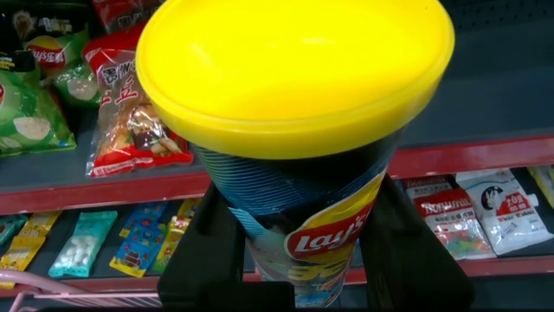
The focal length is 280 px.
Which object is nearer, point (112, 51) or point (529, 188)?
point (112, 51)

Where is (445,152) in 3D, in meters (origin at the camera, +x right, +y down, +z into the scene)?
(0.214, -0.014, 0.362)

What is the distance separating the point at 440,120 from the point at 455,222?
0.40m

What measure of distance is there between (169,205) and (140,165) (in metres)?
0.48

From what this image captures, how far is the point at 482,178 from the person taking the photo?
2.342ft

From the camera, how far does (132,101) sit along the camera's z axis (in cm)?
43.2

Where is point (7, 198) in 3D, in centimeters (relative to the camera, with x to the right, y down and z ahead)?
(-46.8, 5.9, 48.0)

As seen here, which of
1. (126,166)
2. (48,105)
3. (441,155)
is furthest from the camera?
(48,105)

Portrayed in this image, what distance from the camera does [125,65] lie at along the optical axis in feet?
1.52

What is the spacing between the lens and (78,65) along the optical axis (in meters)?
0.54

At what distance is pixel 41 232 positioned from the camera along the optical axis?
909mm

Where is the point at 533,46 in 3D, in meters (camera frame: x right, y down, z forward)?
(0.424, -0.195, 0.470)

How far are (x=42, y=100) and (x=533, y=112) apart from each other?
79.0 cm

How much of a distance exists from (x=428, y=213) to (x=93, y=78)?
2.639 feet

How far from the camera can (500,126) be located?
1.224 ft

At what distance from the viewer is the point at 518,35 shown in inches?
19.46

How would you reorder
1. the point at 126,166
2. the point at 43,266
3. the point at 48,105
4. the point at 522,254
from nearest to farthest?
the point at 126,166, the point at 48,105, the point at 522,254, the point at 43,266

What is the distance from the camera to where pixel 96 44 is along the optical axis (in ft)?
1.58

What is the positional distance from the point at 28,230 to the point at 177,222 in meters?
0.54

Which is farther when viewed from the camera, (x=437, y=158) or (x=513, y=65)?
(x=513, y=65)

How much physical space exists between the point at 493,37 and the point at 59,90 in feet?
2.74

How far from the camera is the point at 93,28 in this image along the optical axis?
0.53 meters

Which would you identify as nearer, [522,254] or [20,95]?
[20,95]
